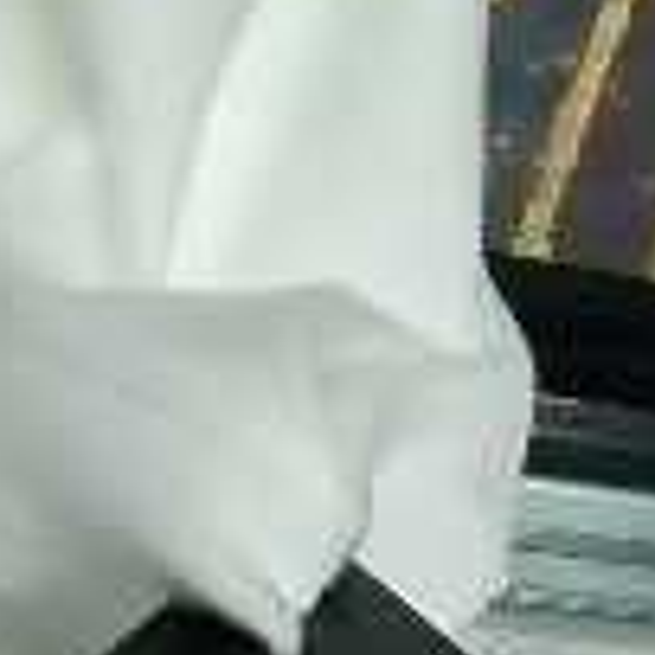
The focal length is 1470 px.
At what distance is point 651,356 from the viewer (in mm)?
382

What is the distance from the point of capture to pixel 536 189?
1.174 feet

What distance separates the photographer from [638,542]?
40.8cm

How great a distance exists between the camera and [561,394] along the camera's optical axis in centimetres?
38.3

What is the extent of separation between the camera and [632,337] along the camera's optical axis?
37.9 cm

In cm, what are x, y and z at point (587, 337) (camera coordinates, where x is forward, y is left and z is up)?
(37.7, -6.6, -0.3)

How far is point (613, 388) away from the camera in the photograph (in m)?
0.38

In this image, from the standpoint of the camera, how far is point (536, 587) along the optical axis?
0.41 m

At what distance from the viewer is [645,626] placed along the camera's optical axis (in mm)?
420

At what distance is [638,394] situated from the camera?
386mm

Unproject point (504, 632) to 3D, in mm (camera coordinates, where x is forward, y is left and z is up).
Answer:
(414, -50, -86)
